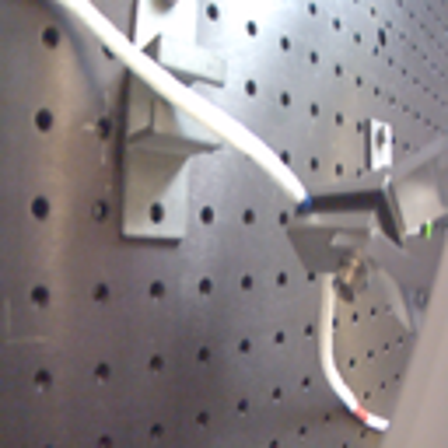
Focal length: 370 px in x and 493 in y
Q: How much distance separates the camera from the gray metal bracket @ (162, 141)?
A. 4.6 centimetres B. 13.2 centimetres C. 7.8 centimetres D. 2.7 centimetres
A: B
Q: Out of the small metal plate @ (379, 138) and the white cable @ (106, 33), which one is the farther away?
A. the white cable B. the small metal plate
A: B
